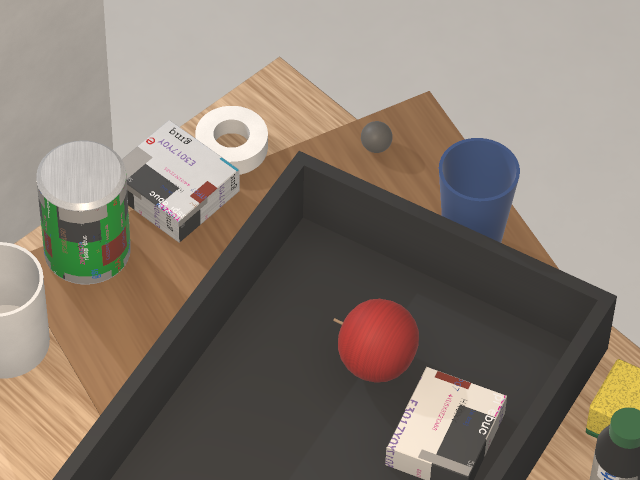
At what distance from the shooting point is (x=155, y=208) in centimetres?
235.5

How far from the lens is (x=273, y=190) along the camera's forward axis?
2306mm

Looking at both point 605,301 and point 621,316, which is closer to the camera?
point 605,301

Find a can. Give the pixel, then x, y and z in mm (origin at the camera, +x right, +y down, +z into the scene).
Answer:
(84, 212), at (-193, -22, 2252)

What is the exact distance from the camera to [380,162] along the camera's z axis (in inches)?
95.37

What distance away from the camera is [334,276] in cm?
234.2

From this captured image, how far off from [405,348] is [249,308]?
157 mm

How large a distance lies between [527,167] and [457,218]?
1164 mm

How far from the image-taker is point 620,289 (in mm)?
3332

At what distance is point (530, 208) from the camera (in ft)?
11.169

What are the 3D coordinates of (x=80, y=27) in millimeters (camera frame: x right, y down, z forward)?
(-238, -211, 2733)

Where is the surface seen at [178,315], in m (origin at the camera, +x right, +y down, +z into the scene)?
(-0.114, 0.061, 2.226)

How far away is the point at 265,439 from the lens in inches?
88.23

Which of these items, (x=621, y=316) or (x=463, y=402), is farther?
(x=621, y=316)

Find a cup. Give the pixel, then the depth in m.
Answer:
(478,185), 2.337 m

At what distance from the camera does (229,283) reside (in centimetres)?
227.7

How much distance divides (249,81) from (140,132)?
1.002 metres

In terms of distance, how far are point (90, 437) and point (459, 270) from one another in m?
0.362

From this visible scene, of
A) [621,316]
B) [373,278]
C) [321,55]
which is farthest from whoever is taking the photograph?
[321,55]
